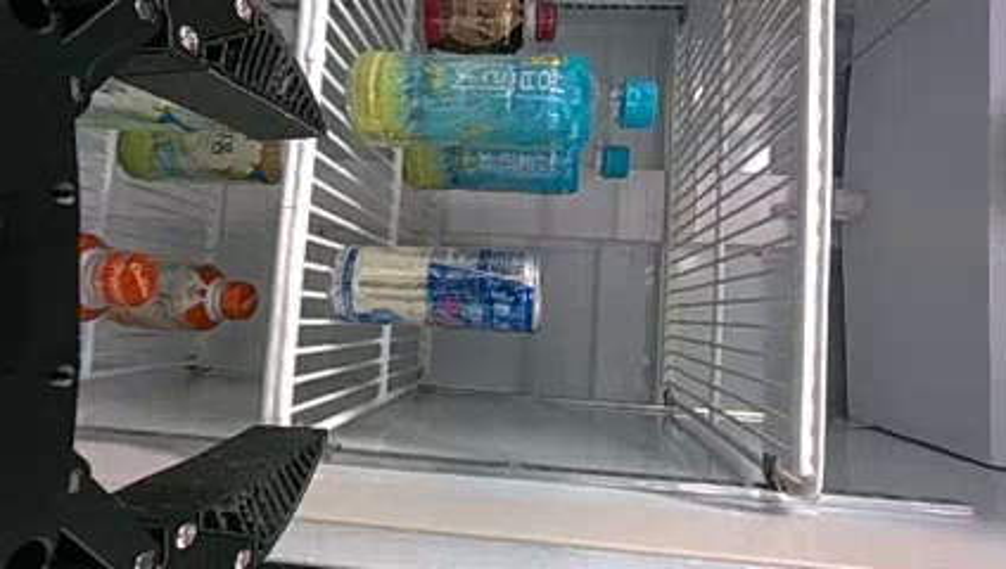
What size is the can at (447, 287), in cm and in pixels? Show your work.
True size ≈ 13.2 cm
Edges: (333, 282), (539, 292)
Size in the image = √((539 - 333)² + (292 - 282)²) = 206 px
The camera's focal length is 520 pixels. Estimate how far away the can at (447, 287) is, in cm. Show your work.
Depth = focal length × true size / size in the image = 520 × 13.2 / 206 = 33.3 cm
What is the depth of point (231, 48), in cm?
12.5
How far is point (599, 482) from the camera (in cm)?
29.7
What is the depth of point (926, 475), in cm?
35.8
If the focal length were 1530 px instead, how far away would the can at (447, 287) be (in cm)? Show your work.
Depth = focal length × true size / size in the image = 1530 × 13.2 / 206 = 98.0 cm
